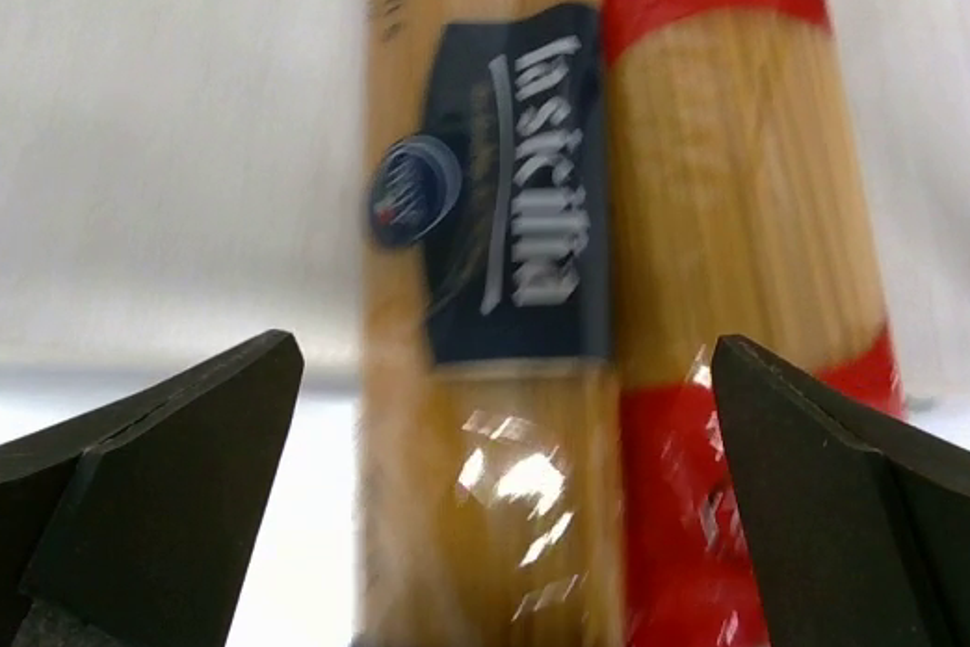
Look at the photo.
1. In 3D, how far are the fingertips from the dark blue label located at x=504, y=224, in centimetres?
4.1 centimeters
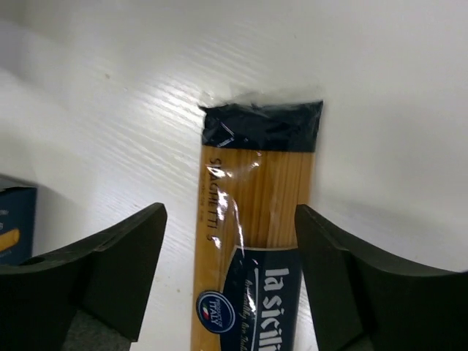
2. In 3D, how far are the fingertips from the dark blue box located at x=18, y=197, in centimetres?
18.2 centimeters
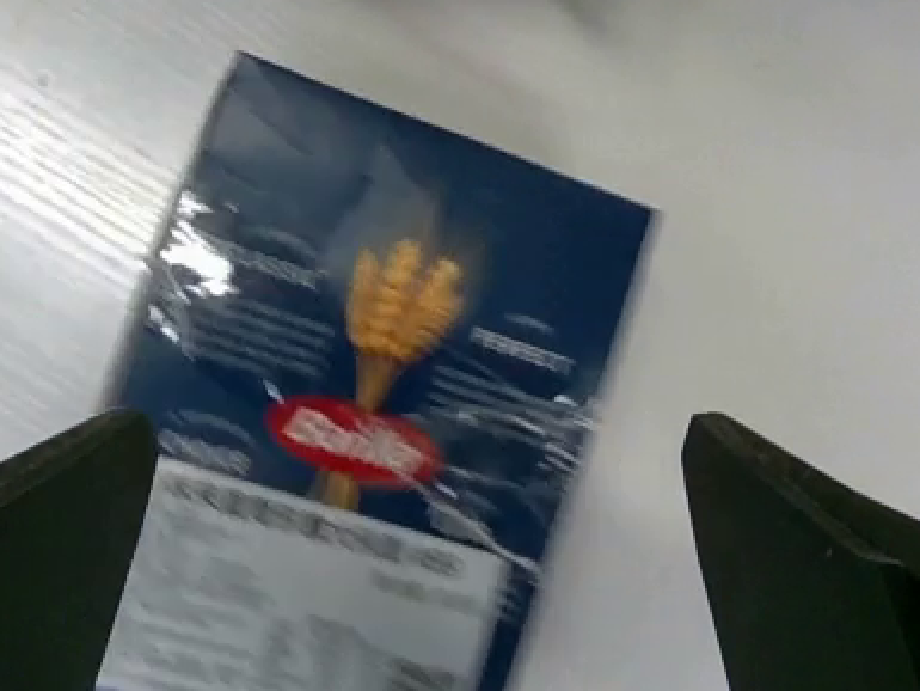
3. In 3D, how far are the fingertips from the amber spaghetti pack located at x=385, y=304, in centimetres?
13.5 centimeters
